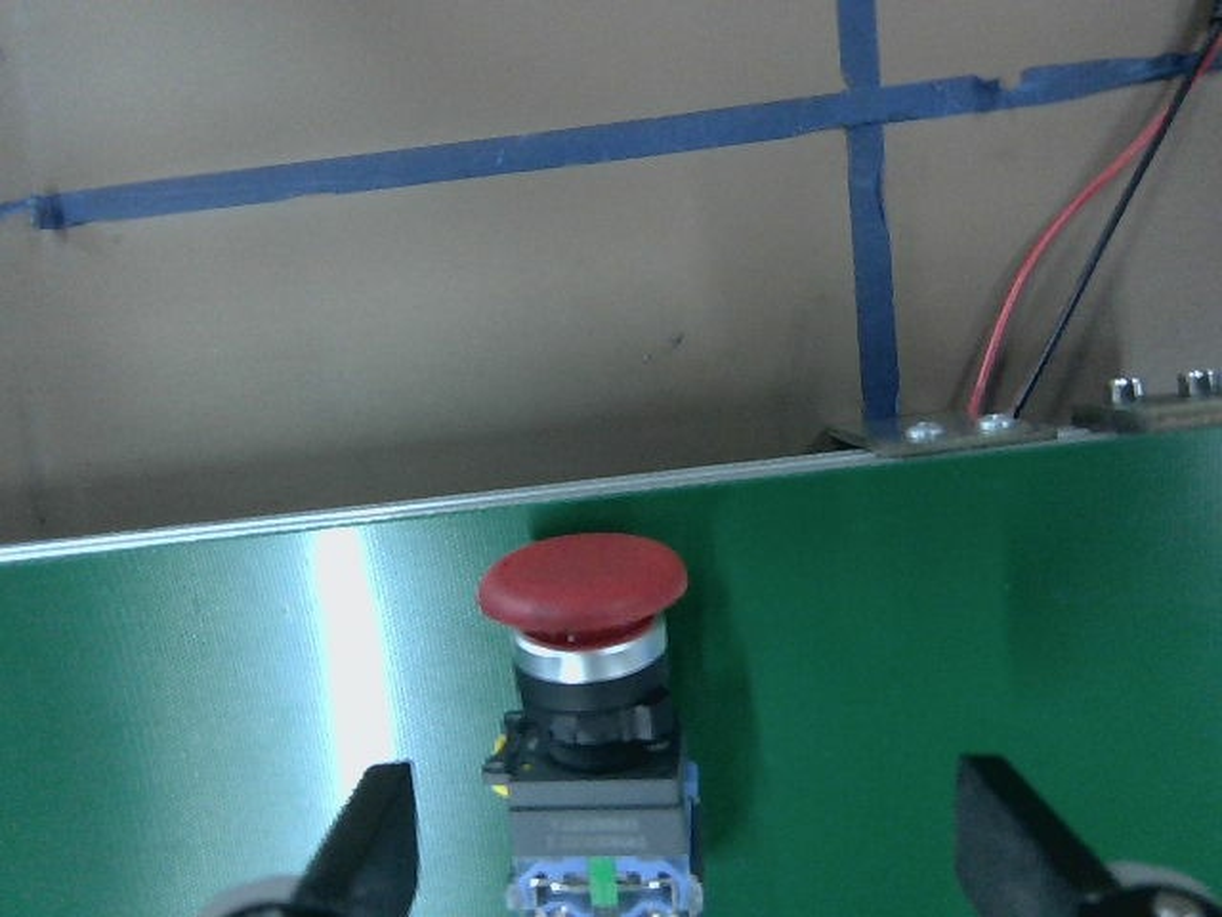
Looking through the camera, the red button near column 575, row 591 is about 6.5 inches away.
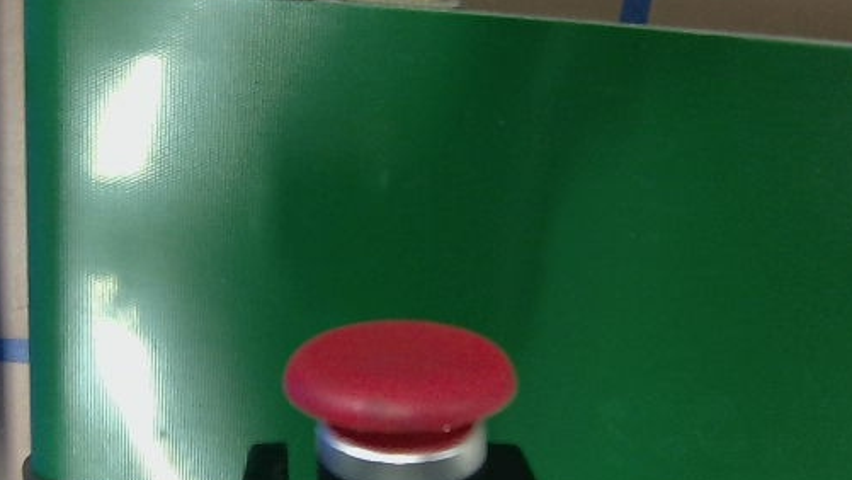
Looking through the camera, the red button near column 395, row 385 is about 5.5 inches away.
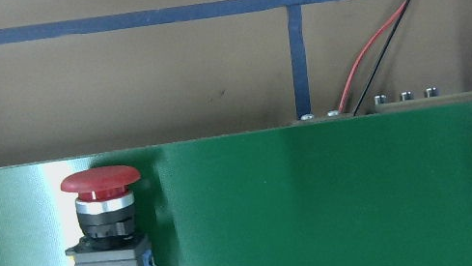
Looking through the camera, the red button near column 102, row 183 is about 9.1 inches away.
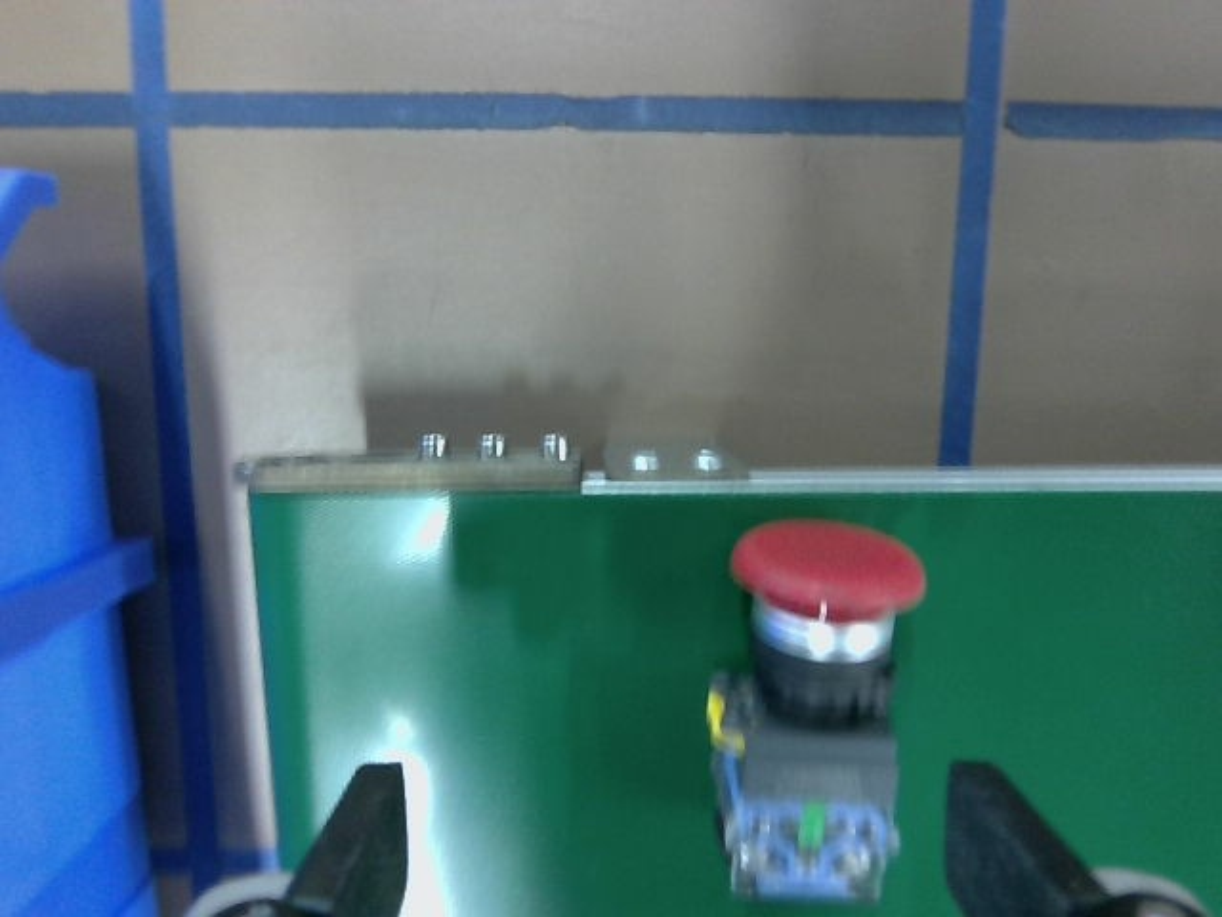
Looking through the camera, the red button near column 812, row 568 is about 7.9 inches away.
